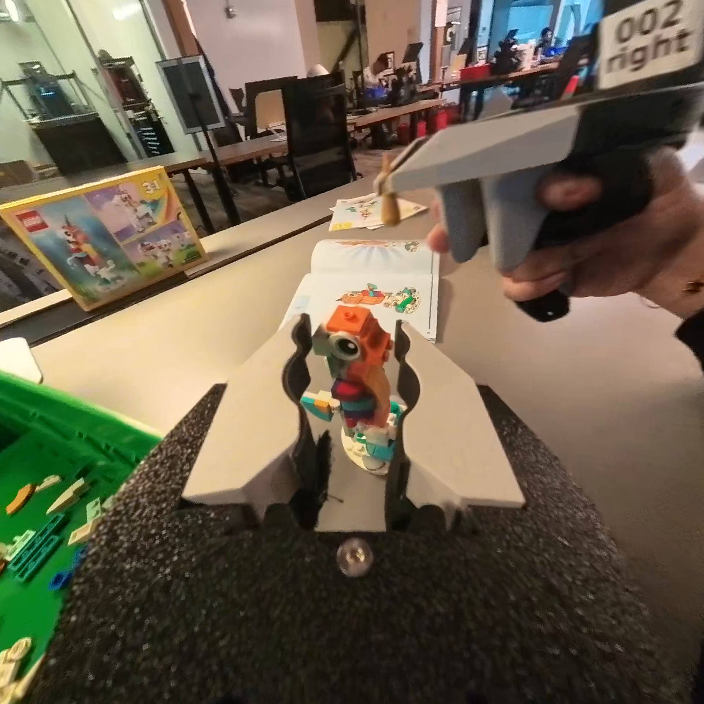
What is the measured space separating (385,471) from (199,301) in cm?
35.2

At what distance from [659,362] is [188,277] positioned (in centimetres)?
57.9

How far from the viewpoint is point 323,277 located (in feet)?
1.277

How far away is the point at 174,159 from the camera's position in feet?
6.678

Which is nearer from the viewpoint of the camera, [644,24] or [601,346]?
[644,24]

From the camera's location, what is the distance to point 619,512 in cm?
16.7

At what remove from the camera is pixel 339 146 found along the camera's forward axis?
6.853 ft

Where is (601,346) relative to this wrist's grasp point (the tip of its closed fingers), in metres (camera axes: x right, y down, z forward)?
(0.217, 0.010, 0.106)

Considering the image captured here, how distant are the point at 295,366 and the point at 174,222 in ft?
1.581

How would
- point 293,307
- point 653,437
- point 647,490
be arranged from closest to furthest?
point 647,490 → point 653,437 → point 293,307

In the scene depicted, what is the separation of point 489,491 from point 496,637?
26mm

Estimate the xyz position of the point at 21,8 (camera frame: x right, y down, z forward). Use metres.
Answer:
(-4.010, -4.165, 3.579)

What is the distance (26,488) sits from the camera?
21.9 cm

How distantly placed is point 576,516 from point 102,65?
671.6 cm

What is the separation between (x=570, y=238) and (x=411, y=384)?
103mm

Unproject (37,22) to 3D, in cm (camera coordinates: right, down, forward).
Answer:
(-393.1, -411.4, 369.2)

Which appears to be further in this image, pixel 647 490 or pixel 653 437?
pixel 653 437

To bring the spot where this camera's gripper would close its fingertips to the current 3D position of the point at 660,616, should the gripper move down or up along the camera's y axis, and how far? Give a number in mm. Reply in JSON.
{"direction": "down", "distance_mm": 136}

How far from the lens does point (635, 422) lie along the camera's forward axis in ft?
0.669

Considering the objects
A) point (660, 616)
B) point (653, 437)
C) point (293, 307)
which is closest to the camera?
point (660, 616)

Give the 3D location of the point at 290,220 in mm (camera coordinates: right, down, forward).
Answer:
(-128, -274, 616)

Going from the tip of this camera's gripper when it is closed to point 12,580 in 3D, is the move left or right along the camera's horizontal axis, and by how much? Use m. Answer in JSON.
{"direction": "left", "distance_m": 0.205}

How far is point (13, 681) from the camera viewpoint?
145 millimetres

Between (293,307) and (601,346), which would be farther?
(293,307)

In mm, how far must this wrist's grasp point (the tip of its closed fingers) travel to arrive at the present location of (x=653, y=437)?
215

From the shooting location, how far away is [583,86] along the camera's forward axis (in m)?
2.892

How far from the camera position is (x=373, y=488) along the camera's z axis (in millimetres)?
194
